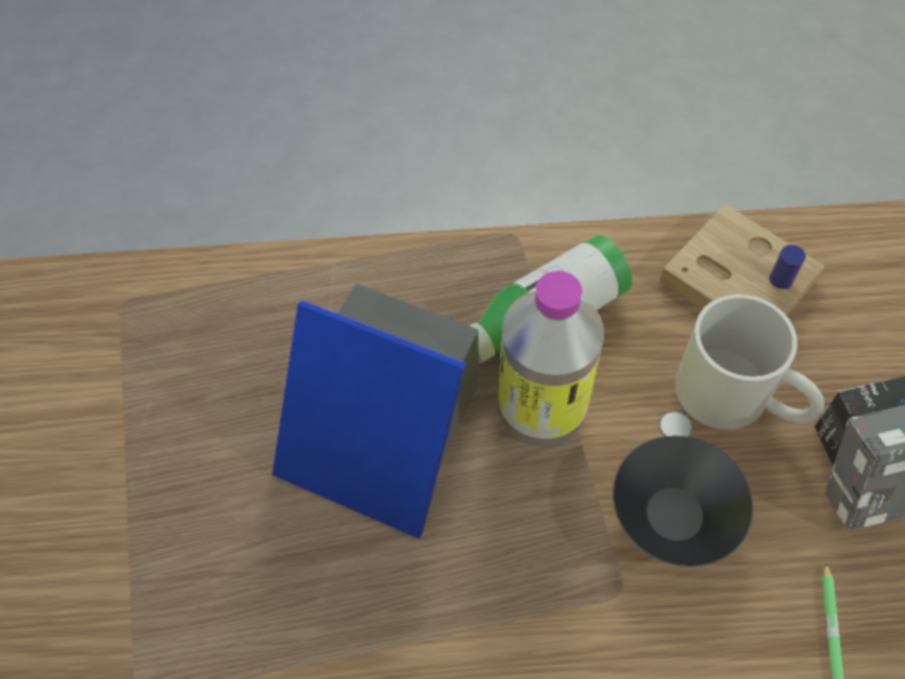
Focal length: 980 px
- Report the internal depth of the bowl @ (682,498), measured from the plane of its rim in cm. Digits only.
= 3
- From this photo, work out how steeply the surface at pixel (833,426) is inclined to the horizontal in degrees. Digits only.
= 90
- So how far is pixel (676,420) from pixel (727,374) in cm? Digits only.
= 8
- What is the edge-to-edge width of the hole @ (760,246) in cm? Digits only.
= 2
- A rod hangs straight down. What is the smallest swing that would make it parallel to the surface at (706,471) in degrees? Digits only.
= 44
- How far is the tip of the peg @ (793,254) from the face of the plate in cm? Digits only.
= 4
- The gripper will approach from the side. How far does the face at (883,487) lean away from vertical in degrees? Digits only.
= 15
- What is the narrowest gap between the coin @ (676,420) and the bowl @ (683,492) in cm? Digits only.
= 3
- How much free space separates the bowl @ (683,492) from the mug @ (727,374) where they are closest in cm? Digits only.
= 3
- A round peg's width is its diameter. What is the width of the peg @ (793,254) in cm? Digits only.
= 2
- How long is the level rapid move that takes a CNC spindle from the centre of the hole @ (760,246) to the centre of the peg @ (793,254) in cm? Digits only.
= 4
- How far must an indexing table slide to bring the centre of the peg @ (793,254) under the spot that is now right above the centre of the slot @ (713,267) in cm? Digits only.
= 6
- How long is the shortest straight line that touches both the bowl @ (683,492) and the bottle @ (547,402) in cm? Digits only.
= 5
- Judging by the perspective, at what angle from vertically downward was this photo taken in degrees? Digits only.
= 31
